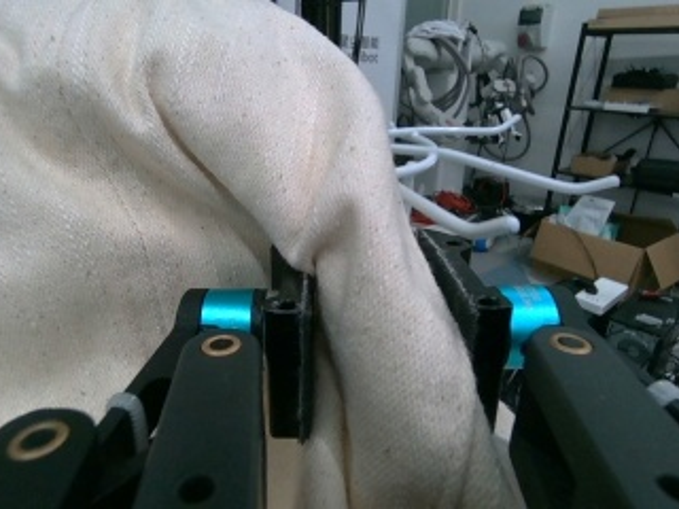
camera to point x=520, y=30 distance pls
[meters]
3.141 m.
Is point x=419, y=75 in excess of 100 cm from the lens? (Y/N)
Y.
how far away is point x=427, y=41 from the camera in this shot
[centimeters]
264.0 cm.
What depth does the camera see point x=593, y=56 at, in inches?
111.8 in.
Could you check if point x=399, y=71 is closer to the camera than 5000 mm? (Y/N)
Y.
